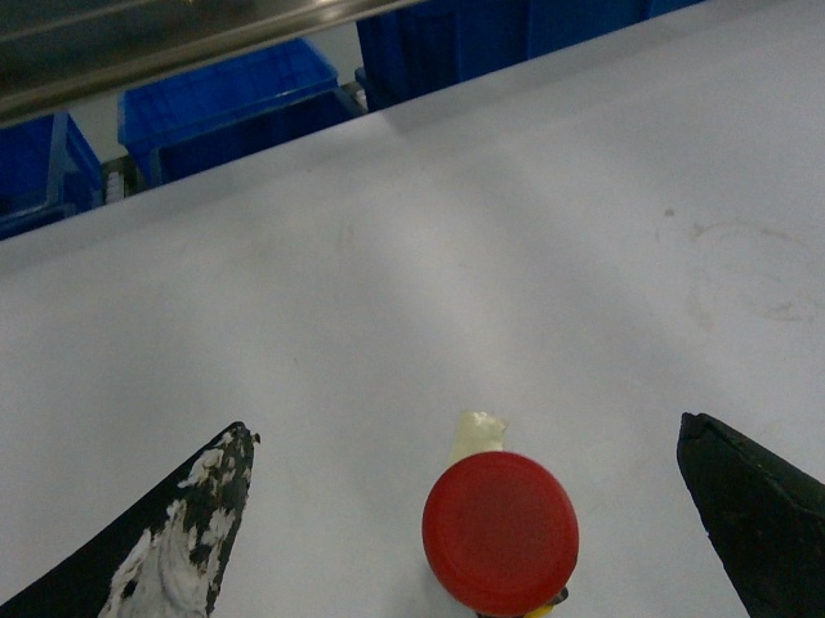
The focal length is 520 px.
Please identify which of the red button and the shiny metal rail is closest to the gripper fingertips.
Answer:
red button
